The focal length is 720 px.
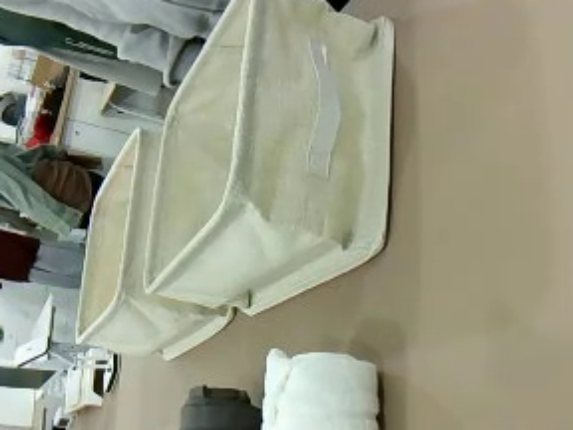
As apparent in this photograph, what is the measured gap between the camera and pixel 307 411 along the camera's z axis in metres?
0.47

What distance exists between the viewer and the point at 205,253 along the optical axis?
59.2 cm

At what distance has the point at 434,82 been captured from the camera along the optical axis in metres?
0.54

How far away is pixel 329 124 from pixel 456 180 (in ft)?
0.39

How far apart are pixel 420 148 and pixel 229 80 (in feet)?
0.81

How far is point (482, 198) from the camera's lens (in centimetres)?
45.4

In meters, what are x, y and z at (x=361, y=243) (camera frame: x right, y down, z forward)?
(0.057, 0.022, 0.550)

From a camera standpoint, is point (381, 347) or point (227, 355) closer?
point (381, 347)

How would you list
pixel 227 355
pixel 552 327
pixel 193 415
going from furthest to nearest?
pixel 227 355, pixel 193 415, pixel 552 327

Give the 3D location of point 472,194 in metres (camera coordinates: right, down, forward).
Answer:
(0.123, -0.015, 0.466)

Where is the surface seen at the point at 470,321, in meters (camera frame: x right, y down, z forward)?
(0.116, 0.066, 0.440)

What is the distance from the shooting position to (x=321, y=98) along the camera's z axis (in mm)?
562

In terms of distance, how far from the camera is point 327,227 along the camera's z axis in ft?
1.77

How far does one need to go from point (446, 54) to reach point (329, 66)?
0.10 m

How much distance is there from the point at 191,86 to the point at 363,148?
24.9 centimetres

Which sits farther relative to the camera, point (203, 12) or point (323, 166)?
point (203, 12)

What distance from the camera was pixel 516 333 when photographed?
0.40m

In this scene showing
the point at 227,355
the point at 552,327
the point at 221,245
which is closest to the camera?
the point at 552,327

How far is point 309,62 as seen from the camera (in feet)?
1.89

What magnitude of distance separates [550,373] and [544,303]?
4.0cm

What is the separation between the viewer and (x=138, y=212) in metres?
0.79

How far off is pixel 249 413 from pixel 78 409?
2.14 m

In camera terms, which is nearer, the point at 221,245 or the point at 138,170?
the point at 221,245
